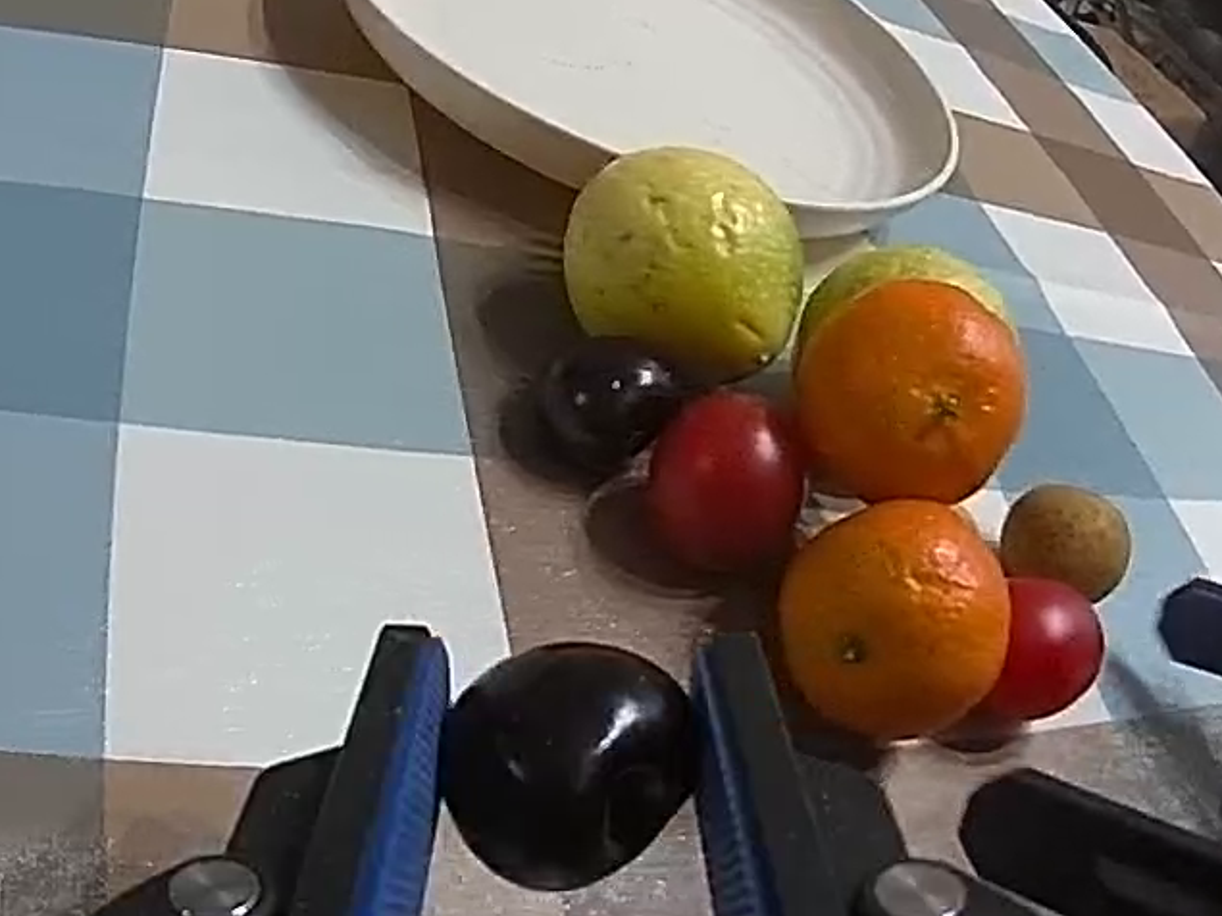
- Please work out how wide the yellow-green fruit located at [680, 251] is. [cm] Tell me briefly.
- Probably around 4.9 centimetres.
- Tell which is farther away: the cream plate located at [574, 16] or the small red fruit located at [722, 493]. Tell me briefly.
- The cream plate is deeper.
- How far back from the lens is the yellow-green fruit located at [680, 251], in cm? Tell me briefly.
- It's about 22.6 centimetres away.
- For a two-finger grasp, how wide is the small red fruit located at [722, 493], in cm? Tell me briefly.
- Somewhere near 2.8 centimetres.
